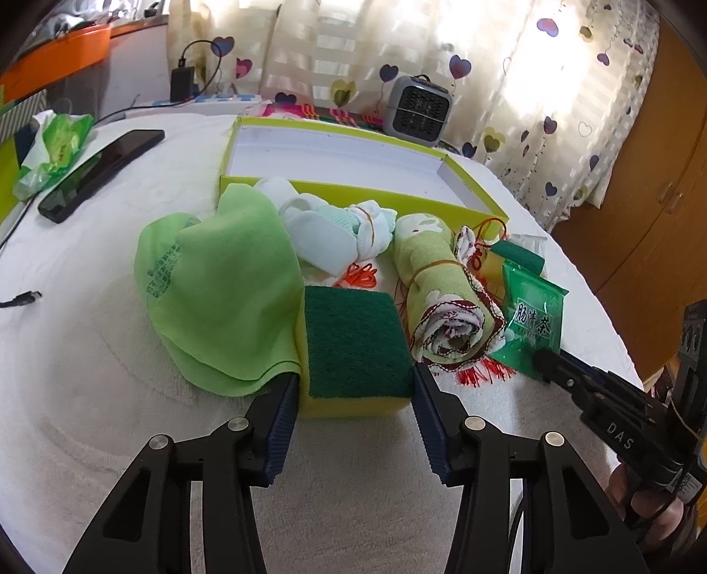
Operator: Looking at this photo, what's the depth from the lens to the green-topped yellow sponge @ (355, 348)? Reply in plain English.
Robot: About 11.3 cm from the camera.
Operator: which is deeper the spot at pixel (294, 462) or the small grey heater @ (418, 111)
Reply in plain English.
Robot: The small grey heater @ (418, 111) is further away.
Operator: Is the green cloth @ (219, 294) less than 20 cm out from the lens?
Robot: Yes.
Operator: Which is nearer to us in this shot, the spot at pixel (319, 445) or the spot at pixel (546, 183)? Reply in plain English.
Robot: The spot at pixel (319, 445) is nearer.
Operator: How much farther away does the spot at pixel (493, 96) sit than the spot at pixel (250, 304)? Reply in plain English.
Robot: I'd say 36.9 cm.
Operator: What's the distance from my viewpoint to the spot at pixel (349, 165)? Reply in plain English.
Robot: Close to 29.0 cm.
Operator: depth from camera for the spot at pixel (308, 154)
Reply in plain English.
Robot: I'd estimate 28.4 cm.
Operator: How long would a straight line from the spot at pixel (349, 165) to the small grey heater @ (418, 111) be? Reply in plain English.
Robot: It's about 26.4 cm.
